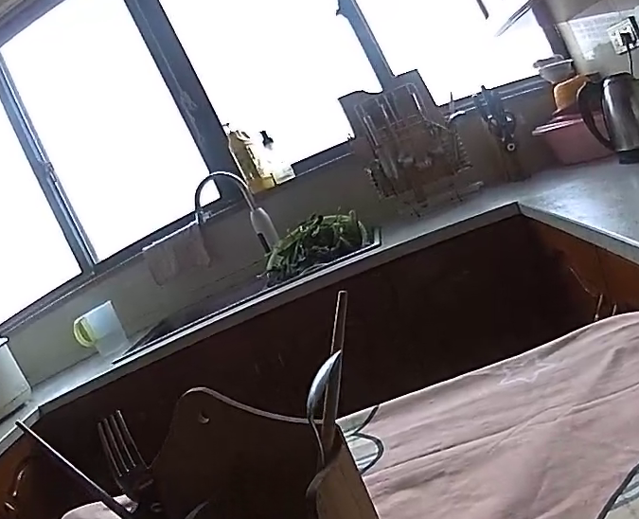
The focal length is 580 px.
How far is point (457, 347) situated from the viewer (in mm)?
1378

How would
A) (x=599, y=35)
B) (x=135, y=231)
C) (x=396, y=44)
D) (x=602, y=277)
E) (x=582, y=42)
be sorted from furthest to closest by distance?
1. (x=135, y=231)
2. (x=396, y=44)
3. (x=582, y=42)
4. (x=599, y=35)
5. (x=602, y=277)

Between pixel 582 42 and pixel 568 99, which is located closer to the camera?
pixel 568 99

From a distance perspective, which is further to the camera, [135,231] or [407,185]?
[135,231]

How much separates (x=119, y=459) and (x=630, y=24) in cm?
164.4

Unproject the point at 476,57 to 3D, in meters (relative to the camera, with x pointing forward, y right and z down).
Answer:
(1.963, 0.546, -0.753)

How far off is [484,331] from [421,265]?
0.22 metres

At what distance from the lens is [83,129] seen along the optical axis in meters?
2.16

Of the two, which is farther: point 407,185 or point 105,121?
point 105,121

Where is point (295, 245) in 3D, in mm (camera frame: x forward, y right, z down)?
(1653, -66, -39)

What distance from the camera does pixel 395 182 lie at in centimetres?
169.3

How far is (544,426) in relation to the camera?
451 millimetres

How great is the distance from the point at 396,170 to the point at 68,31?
4.742 feet

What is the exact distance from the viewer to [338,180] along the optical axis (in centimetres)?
188.5

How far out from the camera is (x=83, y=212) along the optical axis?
86.93 inches

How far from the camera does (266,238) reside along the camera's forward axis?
180.5 centimetres

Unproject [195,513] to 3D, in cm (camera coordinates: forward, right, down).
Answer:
(26.5, -6.2, 12.4)

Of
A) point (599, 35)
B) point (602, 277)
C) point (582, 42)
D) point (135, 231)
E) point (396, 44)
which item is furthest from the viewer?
point (135, 231)

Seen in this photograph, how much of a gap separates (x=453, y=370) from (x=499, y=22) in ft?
3.56

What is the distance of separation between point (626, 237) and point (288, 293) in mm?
843

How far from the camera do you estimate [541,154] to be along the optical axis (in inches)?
65.64

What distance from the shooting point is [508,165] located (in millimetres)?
1653

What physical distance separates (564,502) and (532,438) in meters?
0.09
